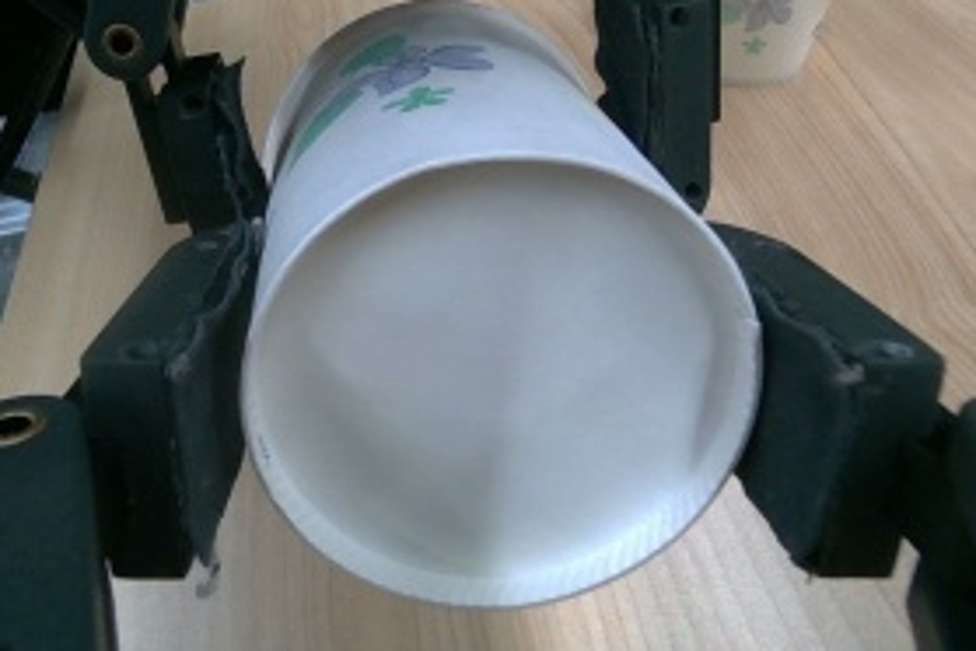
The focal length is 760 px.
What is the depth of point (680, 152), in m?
0.116
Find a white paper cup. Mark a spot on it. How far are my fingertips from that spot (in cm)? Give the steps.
Where the fingertips would meet: pixel (471, 281), depth ≈ 11.2 cm
White paper cup: pixel (501, 362), depth ≈ 7.5 cm
Forward = object depth - fingertip depth = 7.5 - 11.2 = -3.7 cm
Right of the fingertips ≈ 0.0 cm
Down from the fingertips ≈ 0.6 cm
Total distance = √(forward² + right² + down²) = √((-3.7)² + 0.0² + 0.6²) = 3.7 cm
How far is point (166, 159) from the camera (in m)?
0.110
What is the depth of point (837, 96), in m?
0.301
